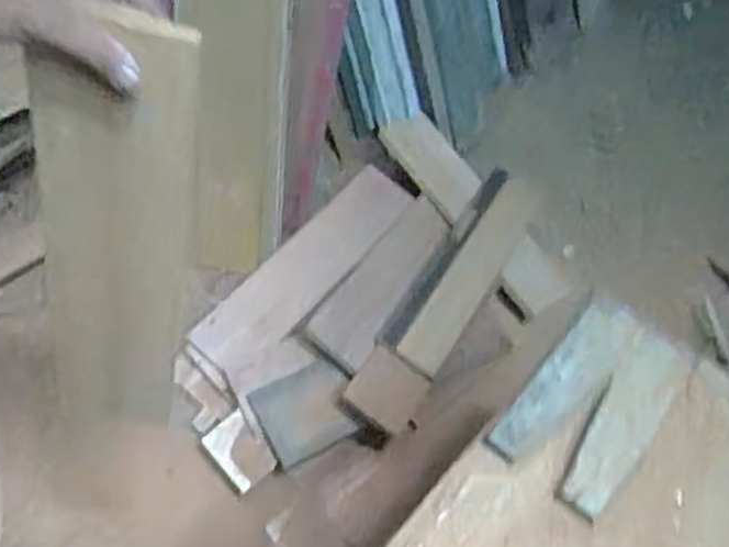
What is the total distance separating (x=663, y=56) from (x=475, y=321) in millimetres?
652

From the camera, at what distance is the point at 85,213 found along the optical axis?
1.522m

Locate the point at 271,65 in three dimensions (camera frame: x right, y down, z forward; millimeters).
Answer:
(-157, -351, 1395)

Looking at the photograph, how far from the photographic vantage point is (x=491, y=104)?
1.628m

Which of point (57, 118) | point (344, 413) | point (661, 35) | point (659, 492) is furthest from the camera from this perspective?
point (661, 35)

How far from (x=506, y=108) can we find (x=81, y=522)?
3.538ft

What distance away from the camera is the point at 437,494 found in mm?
731

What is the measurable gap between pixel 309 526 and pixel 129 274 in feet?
1.898

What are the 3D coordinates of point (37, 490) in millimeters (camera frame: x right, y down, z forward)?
(-547, 363, 1384)

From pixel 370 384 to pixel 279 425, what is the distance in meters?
0.166

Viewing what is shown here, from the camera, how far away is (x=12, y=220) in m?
1.523

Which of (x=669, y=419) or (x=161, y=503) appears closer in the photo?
(x=669, y=419)

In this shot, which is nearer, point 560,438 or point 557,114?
point 560,438

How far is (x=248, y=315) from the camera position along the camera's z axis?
1.441 metres

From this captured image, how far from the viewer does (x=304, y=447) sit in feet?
4.349

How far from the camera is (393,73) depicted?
1600mm

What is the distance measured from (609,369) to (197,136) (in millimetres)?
957

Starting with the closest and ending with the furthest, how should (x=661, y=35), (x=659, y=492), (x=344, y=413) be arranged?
1. (x=659, y=492)
2. (x=344, y=413)
3. (x=661, y=35)

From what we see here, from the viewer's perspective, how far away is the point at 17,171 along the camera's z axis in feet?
4.864

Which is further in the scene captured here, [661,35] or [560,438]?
[661,35]

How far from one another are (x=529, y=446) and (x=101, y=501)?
887 millimetres

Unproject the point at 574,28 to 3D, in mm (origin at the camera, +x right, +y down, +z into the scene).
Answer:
(401, -468, 1576)

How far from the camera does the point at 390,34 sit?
61.32 inches
